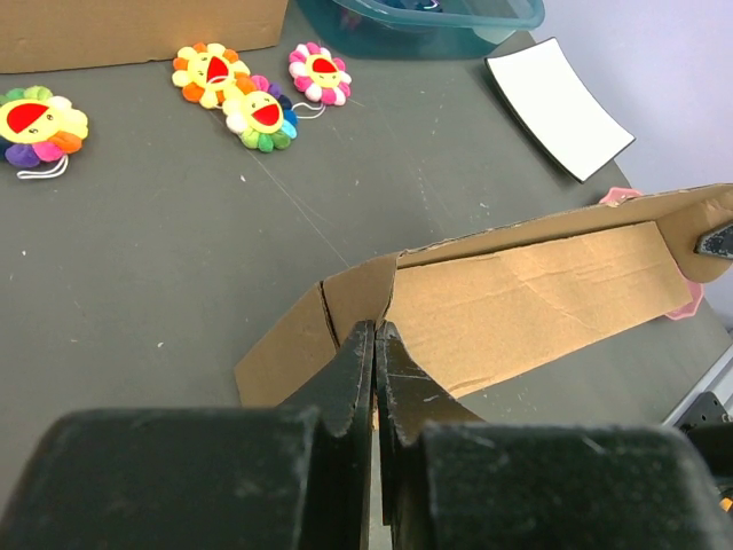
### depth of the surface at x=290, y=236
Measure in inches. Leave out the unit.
15.4

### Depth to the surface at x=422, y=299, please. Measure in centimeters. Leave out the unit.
19.8

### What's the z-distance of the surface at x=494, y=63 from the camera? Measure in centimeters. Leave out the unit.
61.4

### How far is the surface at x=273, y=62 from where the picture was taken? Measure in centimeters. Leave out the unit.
46.1

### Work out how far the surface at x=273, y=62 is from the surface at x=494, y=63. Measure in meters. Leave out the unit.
0.320

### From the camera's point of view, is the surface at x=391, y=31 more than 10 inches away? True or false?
true

